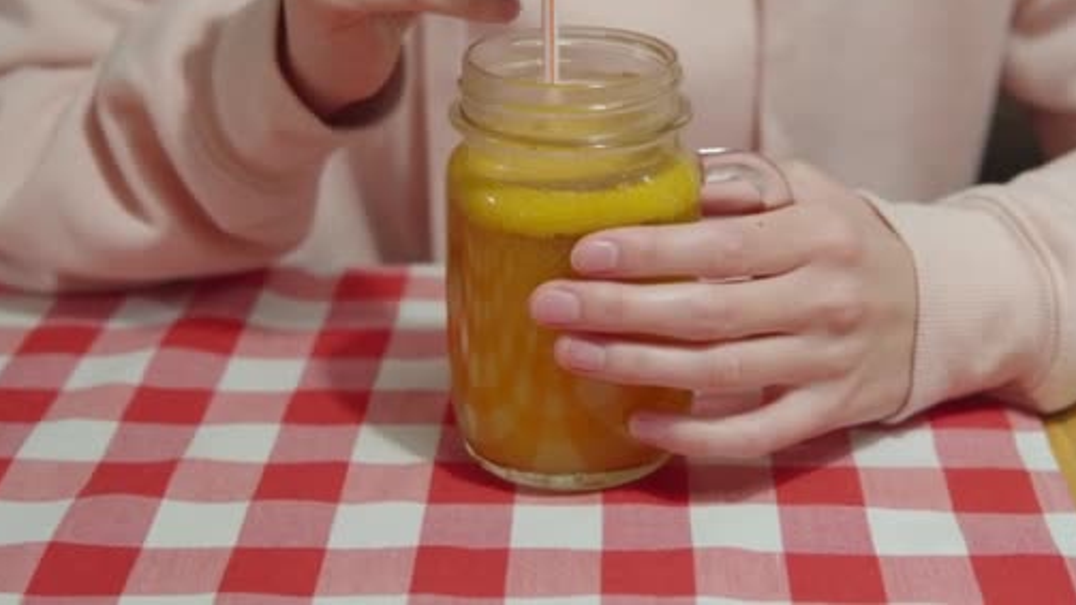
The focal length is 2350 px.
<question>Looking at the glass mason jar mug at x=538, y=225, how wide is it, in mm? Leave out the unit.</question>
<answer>98</answer>
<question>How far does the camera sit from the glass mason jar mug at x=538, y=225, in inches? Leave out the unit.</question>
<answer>27</answer>
